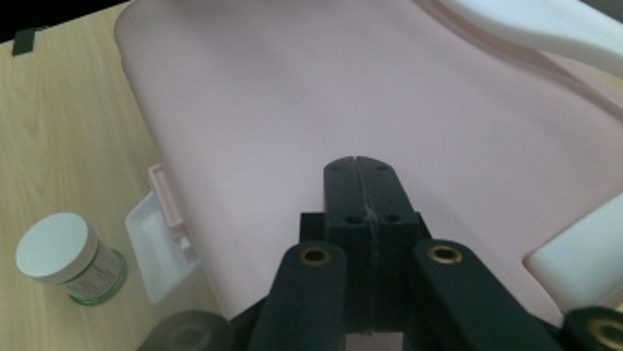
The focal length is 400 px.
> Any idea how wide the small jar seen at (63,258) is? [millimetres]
34
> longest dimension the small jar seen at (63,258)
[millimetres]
62
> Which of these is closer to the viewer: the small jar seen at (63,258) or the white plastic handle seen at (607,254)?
white plastic handle
